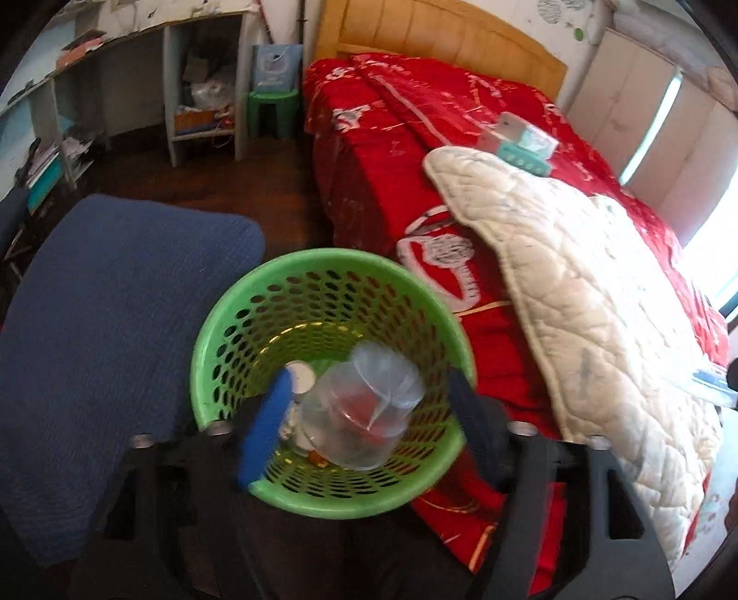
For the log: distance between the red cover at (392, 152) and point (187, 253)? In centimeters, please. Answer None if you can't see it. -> 41.5 centimetres
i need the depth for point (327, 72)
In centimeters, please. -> 93.0 centimetres
